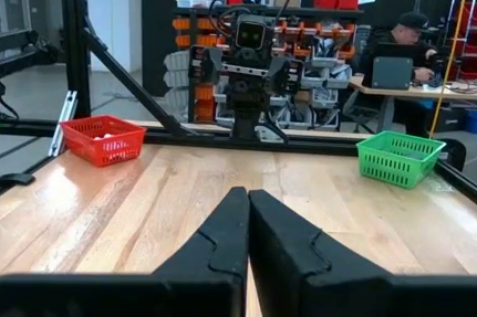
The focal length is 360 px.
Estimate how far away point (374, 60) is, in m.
2.17
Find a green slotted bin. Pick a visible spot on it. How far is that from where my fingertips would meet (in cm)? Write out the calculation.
Where the fingertips would meet: at (244, 201), depth ≈ 10.9 cm
Green slotted bin: at (403, 166), depth ≈ 59.6 cm
Ahead = object depth - fingertip depth = 59.6 - 10.9 = 48.7 cm
Right of the fingertips ≈ 31.4 cm
Down from the fingertips ≈ 2.5 cm
Straight-line distance = √(ahead² + right² + down²) = √(48.7² + 31.4² + 2.5²) = 58.0 cm
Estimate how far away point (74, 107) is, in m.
0.76
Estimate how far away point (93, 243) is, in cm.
42.1
